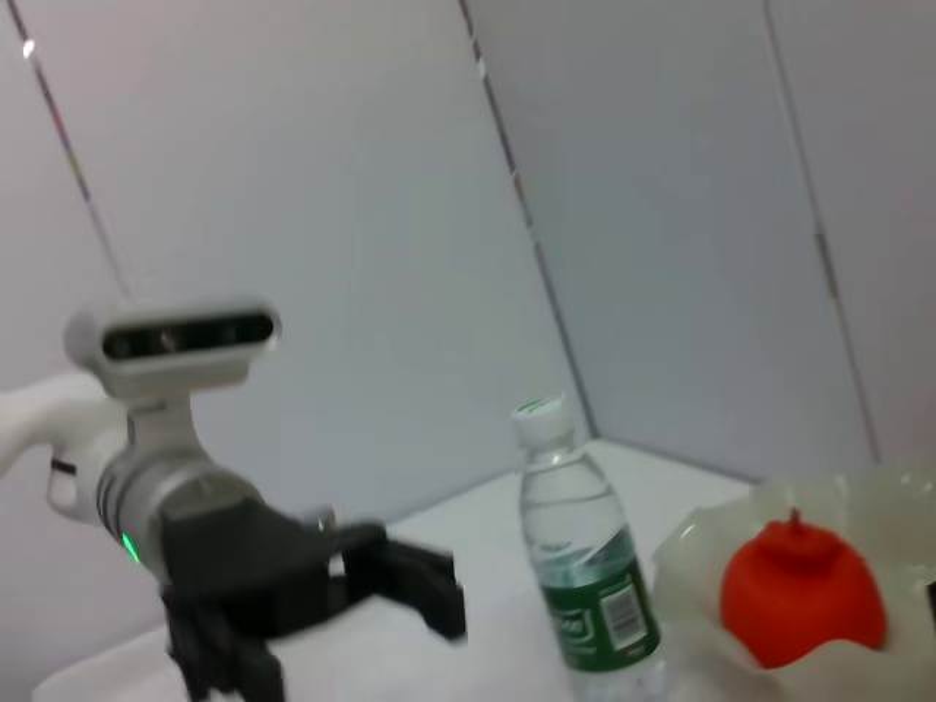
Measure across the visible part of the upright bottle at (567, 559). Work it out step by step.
True size ≈ 5.8 cm
Edge pixels: (532, 570), (633, 541)
Size in pixels = √((633 − 532)² + (570 − 541)²) = 105 px
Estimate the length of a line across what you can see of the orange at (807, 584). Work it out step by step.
True size ≈ 7.9 cm
Edge pixels: (721, 601), (870, 572)
Size in pixels = √((870 − 721)² + (601 − 572)²) = 152 px
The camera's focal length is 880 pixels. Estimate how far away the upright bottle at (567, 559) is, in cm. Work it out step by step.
Distance from the camera = focal length × true size ÷ size in pixels = 880 × 5.8 ÷ 105 = 48.6 cm
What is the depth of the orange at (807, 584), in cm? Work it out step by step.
Distance from the camera = focal length × true size ÷ size in pixels = 880 × 7.9 ÷ 152 = 45.7 cm
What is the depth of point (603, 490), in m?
0.48
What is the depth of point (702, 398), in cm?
75.5
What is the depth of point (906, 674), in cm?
39.3
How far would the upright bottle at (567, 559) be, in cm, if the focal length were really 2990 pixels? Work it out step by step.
Distance from the camera = focal length × true size ÷ size in pixels = 2990 × 5.8 ÷ 105 = 165.2 cm
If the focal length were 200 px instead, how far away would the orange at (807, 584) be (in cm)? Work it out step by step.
Distance from the camera = focal length × true size ÷ size in pixels = 200 × 7.9 ÷ 152 = 10.4 cm
